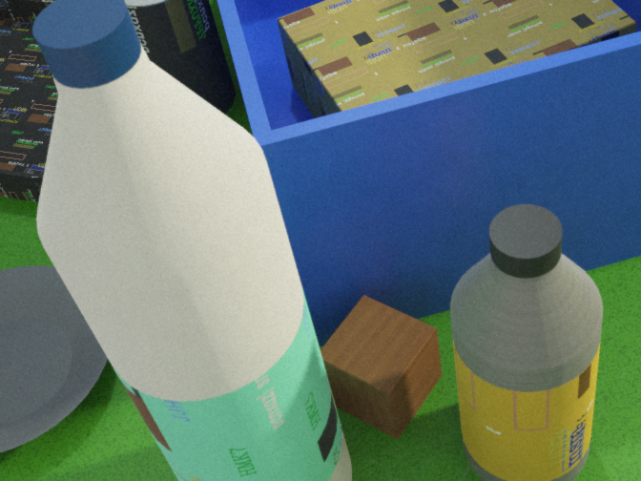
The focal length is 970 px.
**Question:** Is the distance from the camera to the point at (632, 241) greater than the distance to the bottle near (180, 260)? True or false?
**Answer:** true

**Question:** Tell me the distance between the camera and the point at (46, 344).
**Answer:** 622 mm

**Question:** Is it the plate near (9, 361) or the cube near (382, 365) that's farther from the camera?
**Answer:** the plate

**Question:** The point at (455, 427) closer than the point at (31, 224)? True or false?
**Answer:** true

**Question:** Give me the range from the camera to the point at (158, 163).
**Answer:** 324 mm

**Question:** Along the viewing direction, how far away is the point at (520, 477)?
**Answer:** 492 mm

